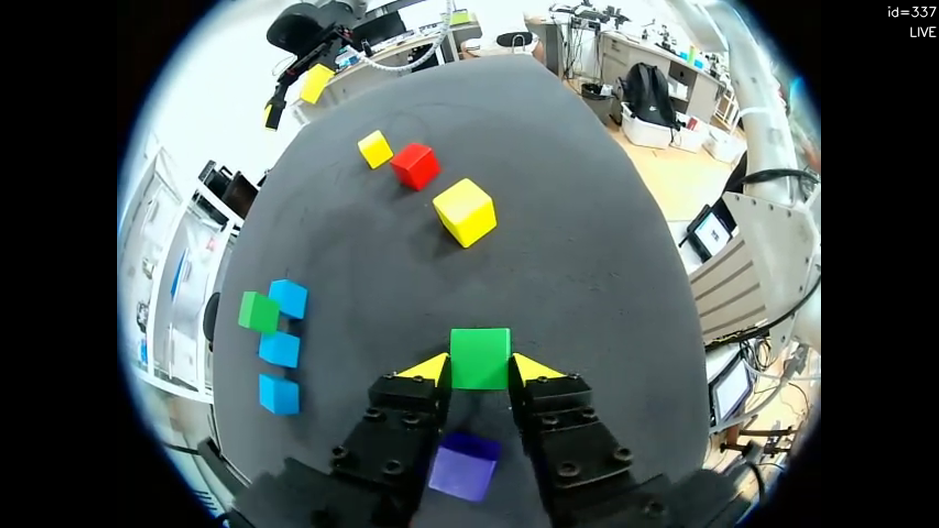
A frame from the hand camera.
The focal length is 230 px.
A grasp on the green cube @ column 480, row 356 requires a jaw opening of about 2.7 cm.
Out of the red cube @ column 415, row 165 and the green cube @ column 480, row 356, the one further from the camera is the red cube.
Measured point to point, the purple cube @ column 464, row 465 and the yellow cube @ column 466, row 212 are 14.3 cm apart.
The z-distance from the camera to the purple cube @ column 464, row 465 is 8.2 cm.
